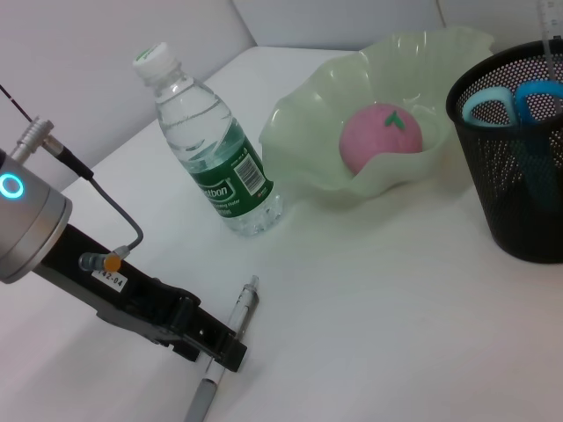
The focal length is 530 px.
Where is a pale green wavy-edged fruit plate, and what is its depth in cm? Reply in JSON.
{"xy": [409, 70], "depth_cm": 51.4}
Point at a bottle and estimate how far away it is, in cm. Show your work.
Location: (206, 138)
Endpoints: (148, 49), (266, 230)
Size in the image = √((266 − 148)² + (230 − 49)²) = 216 px
Real size ≈ 17.8 cm
Depth = focal length × real size / size in the image = 530 × 17.8 / 216 = 43.7 cm
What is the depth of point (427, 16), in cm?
56.1
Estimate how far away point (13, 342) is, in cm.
54.0
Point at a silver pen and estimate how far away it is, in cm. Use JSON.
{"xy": [247, 302], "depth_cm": 40.7}
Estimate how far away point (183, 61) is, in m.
0.859
